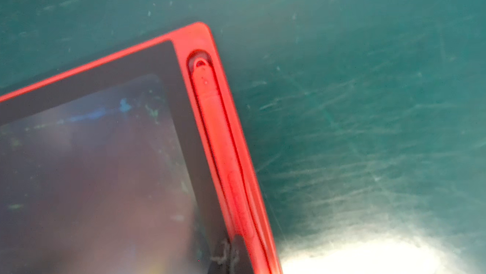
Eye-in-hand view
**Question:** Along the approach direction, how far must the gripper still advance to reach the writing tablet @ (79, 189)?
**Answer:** about 1.6 centimeters

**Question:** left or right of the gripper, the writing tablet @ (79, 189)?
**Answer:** left

